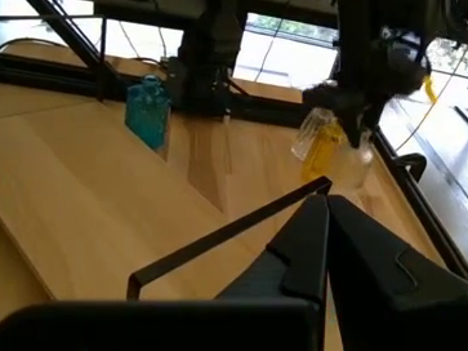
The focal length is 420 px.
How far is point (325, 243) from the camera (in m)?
0.076
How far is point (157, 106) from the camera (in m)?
0.624
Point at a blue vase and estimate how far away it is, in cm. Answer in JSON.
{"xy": [147, 98], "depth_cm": 61.8}
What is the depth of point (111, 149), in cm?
55.3
